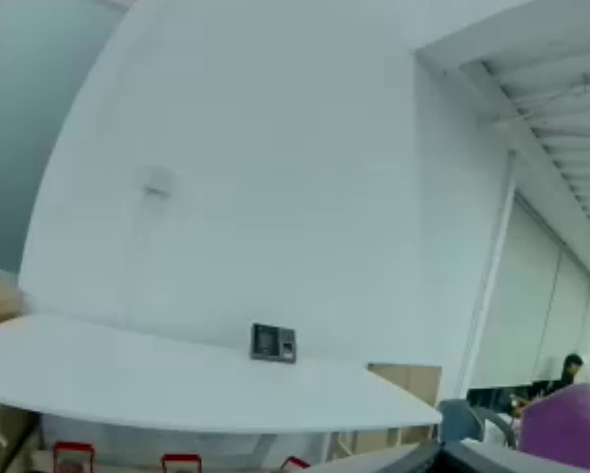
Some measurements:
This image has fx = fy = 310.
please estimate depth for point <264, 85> 1.311 meters
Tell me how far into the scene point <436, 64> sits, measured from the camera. 1.654 meters
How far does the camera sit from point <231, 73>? 1.259 meters
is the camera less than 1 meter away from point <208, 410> yes
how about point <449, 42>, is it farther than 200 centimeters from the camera no
